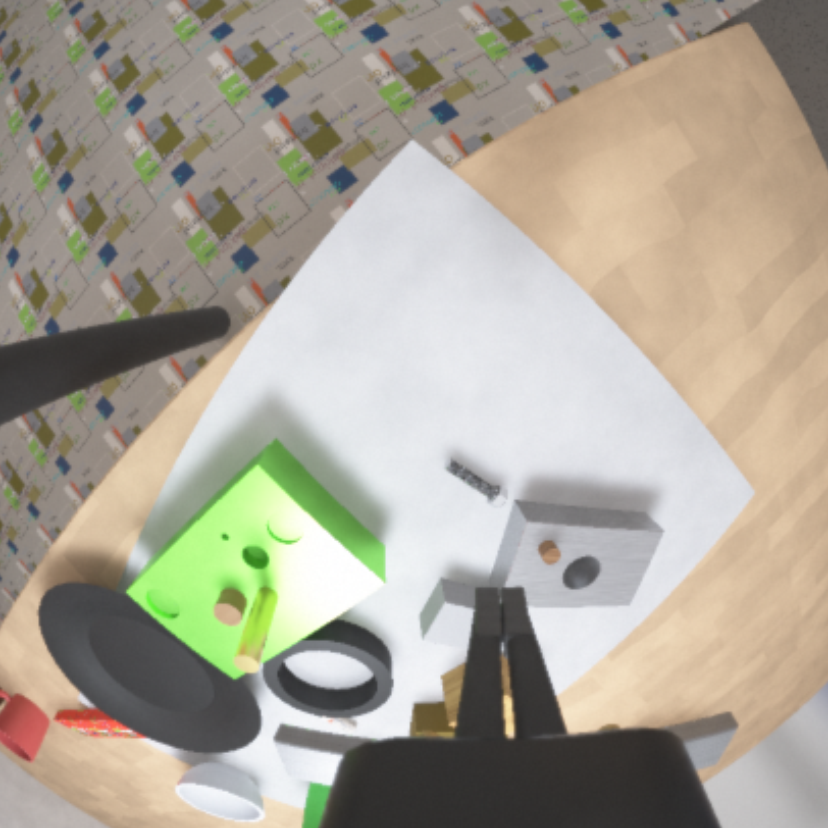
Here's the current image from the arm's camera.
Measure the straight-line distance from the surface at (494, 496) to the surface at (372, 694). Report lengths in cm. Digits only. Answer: 19
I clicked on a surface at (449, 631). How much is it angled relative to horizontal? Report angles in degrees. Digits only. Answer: 0
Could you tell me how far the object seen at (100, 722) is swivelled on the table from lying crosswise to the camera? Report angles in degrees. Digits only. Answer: 22
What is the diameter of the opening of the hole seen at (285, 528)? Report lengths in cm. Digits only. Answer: 2
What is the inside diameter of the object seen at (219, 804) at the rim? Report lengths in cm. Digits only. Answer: 10
